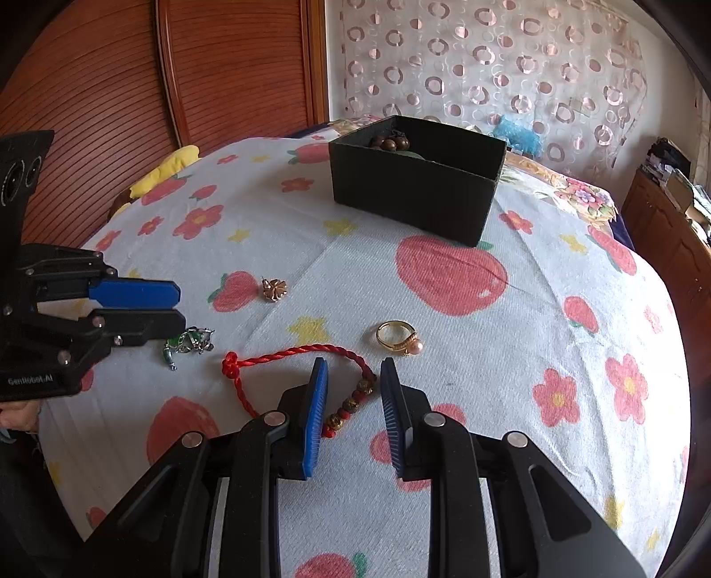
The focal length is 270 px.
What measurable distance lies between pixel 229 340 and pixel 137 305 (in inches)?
2.48

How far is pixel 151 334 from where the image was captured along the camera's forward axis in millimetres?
111

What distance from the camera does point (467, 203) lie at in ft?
0.539

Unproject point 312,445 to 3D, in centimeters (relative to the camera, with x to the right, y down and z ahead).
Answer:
(-1.3, 4.4, 7.3)

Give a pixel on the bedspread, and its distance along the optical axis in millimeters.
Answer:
(444, 378), 126 millimeters

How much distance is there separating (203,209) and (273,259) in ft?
0.428

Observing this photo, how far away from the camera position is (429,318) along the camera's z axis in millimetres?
150

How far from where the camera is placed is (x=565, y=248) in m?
0.191

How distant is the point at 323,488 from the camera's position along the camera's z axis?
0.095 m

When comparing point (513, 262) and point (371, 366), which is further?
point (513, 262)

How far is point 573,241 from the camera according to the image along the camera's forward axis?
198 mm

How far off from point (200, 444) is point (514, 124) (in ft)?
7.055

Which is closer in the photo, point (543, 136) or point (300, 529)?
point (300, 529)

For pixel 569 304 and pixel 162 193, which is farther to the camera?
pixel 162 193

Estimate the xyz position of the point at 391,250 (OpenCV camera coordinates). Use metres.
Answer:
(0.026, -0.034, 0.187)

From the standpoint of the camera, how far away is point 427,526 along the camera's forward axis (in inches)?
3.22

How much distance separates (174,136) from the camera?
2.108ft

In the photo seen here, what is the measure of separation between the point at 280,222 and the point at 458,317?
0.507ft
